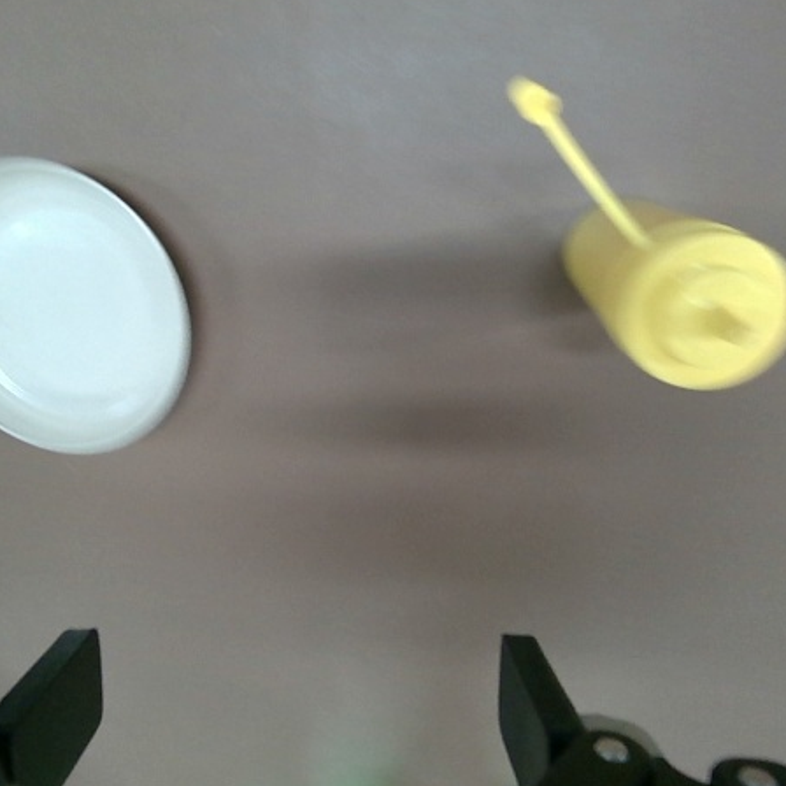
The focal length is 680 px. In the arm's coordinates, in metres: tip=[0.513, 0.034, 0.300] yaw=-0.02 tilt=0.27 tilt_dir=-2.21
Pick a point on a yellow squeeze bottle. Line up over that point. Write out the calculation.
Yellow squeeze bottle: pixel (695, 300)
Where the gripper would land: (403, 338)
Error right in the image ≈ 0.120 m
Error up in the image ≈ 0.061 m
Image right, in the arm's axes = (cos(yaw), sin(yaw)) = (cos(-0.02), sin(-0.02)) = (1.000, -0.020)
Image up, in the arm's axes = (-sin(yaw), cos(yaw)) = (0.020, 1.000)
Move = error right × image right + error up × image up = 0.120 × (1.000, -0.020) + 0.061 × (0.020, 1.000) = (0.121, 0.059) m
Target = tip + move = (0.513, 0.034) + (0.121, 0.059) = (0.634, 0.093) m
Length of the move = √(0.121² + 0.059²) = 0.135 m
Lined up to begin with (within 0.02 m)? 0.135 ≥ 0.02, so no
